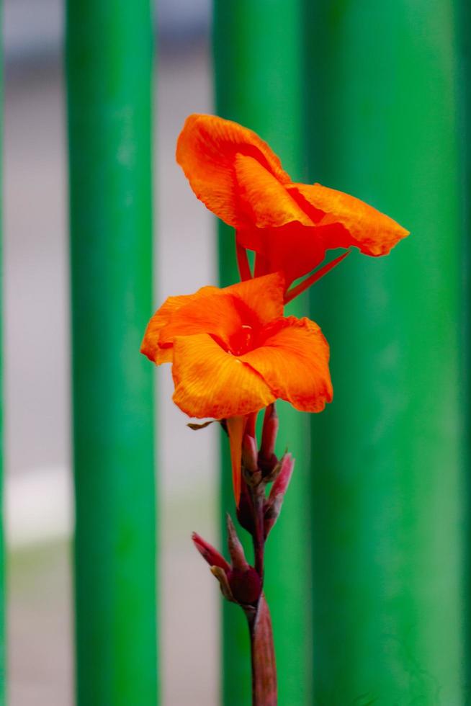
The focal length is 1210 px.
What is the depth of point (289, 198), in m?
0.433
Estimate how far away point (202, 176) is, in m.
0.457
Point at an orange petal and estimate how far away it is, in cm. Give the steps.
Position in the image: (350, 220)
Edge pixels: (289, 186), (395, 244)
Apparent size = sqrt((395 - 289)^2 + (244 - 186)^2) = 121 px
True size ≈ 4.3 cm
Distance = focal length * true size / apparent size = 1210 * 4.3 / 121 = 43.0 cm
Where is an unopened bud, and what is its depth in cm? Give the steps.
Position in the image: (278, 493)
Edge pixels: (265, 536), (290, 454)
Apparent size = sqrt((290 - 265)^2 + (536 - 454)^2) = 86 px
True size ≈ 3.0 cm
Distance = focal length * true size / apparent size = 1210 * 3.0 / 86 = 42.2 cm
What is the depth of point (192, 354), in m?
0.408
